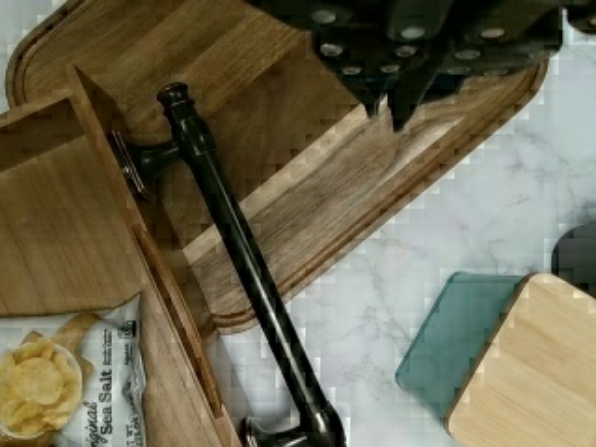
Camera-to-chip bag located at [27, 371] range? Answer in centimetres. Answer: Depth: 41.4 cm.
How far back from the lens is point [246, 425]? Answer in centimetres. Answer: The camera is 40.3 cm from point [246, 425].
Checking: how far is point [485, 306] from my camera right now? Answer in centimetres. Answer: About 38.5 cm from the camera.
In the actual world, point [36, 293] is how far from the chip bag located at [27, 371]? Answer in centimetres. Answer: I'd say 6.6 cm.
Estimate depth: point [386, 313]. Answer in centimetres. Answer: Roughly 49.4 cm.
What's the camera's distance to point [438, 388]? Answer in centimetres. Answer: Looks like 38.4 cm.
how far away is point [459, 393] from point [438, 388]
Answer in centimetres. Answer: roughly 3.7 cm
